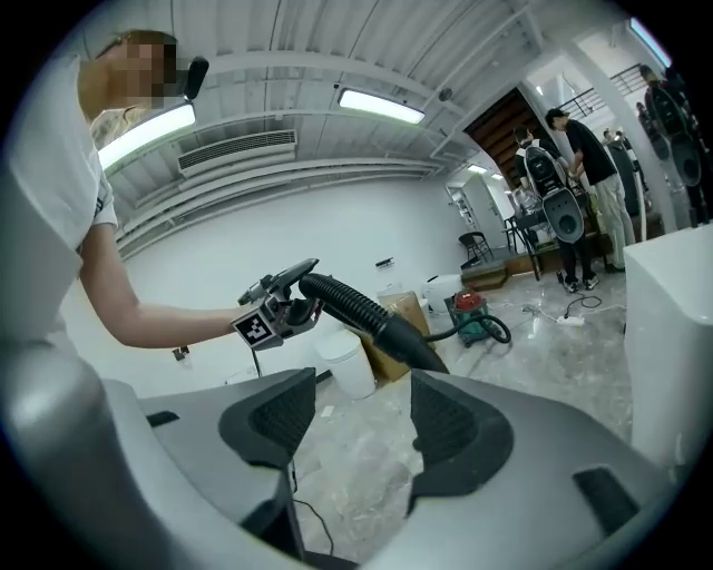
Query: When you look at this picture and think about how far things are from the camera, which would you say is nearer, the spot at pixel (272, 367) or the spot at pixel (270, 202)?
Result: The spot at pixel (272, 367)
Query: How far away does the spot at pixel (410, 225) sit from the point where this was shot? A rough figure will do.
Result: Roughly 2.9 meters
Query: How much distance separates the camera from the spot at pixel (324, 237)? A rough figure will do.
Result: Roughly 2.2 meters
Query: At what distance from the camera does the spot at pixel (428, 150) appear? A rough figure will do.
Result: Roughly 2.7 meters
Query: Any idea how far the spot at pixel (426, 223) is from the spot at pixel (410, 225)? A rough figure will do.
Result: Roughly 0.4 meters
Query: For the log: distance between the spot at pixel (450, 156) and the spot at pixel (428, 150)? A rough figure will do.
Result: Roughly 0.6 meters
